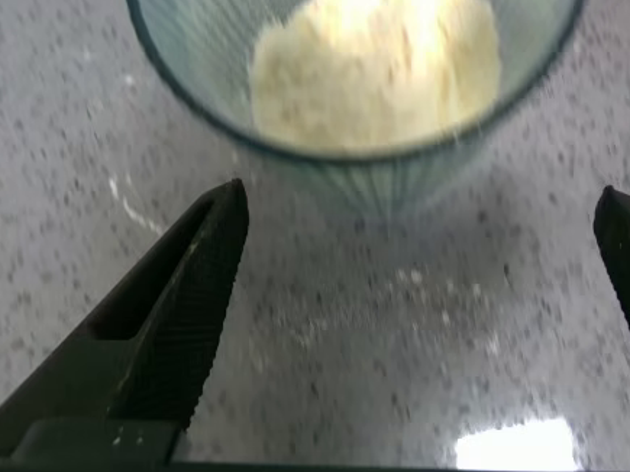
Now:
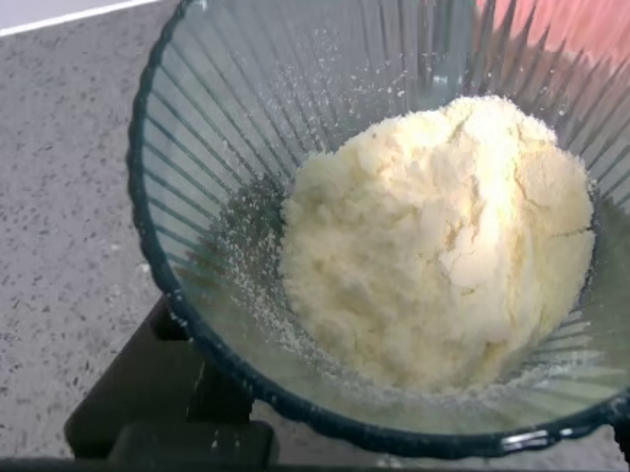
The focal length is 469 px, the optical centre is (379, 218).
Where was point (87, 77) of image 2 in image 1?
out of view
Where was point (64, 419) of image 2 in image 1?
[60, 237]
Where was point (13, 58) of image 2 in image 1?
out of view
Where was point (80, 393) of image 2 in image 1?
[73, 210]
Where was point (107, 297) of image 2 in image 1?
[88, 111]
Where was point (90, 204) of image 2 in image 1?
[52, 7]
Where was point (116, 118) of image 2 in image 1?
out of view
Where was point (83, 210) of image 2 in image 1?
[45, 14]
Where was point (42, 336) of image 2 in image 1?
[21, 154]
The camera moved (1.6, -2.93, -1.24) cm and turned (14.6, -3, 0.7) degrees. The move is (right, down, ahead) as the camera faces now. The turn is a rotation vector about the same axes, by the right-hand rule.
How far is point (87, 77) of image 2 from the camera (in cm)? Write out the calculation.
Same point in image 1: out of view, so can't triangulate
Depth ~ 28.3 cm
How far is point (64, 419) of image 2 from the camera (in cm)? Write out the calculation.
Same point in image 1: (60, 237)
Lens distortion: small
With the camera's turn undone = (60, 237) rotated by (-14.6, 3, -0.7) degrees = (83, 362)
Shift in y = 362 - 419 = -57 px
Pixels from centre = 362 - 218 = 144 px
Depth = (focal length * move down - pixels from centre * move ahead) / shift = (469 * (-2.93) - 144 * (-1.24)) / (-57) = (-1374.17 - (-178.56)) / (-57) = -1195.61 / (-57) = 21.0 cm
